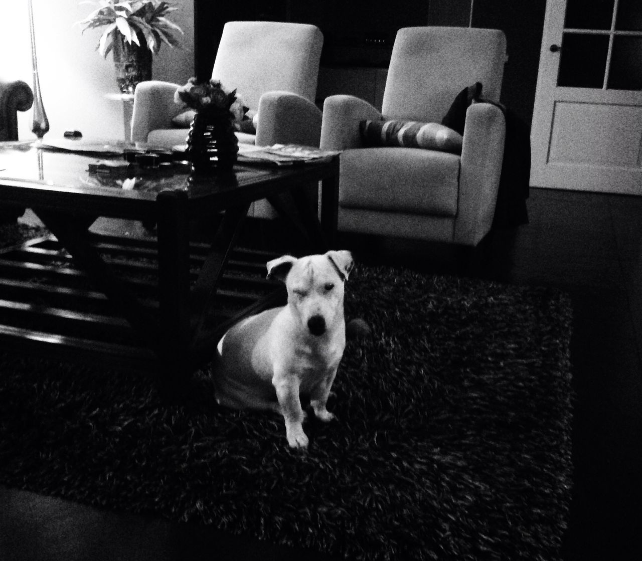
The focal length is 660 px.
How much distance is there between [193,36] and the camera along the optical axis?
4.65 m

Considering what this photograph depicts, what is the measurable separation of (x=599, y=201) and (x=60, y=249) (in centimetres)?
367

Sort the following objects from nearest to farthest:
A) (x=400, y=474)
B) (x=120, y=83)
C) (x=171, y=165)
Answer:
1. (x=400, y=474)
2. (x=171, y=165)
3. (x=120, y=83)

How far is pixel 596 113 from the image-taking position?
4.87m

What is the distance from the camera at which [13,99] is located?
2936 mm

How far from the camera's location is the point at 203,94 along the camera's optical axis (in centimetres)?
165

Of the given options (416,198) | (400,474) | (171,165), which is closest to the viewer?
(400,474)

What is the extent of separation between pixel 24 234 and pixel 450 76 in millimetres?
2035

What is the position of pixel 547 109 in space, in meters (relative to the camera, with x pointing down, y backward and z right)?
(-1.29, -4.97, 1.71)

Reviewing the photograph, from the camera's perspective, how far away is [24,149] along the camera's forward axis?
203 cm

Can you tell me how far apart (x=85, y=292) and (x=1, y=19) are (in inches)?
147

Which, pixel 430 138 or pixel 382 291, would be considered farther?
pixel 430 138

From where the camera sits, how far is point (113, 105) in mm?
4832

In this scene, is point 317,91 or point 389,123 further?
point 317,91

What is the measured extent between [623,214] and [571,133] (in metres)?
1.14

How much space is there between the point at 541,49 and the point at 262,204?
3.13 meters

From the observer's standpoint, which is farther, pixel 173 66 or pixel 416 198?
pixel 173 66

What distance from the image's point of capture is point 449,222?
8.40ft

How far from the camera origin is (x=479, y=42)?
9.98 ft

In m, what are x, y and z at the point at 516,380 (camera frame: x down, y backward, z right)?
(0.23, -1.54, 0.46)

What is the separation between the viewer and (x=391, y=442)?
1237 mm

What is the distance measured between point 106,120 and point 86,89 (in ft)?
0.86

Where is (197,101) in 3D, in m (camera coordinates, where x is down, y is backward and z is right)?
(-0.45, -1.65, -0.31)
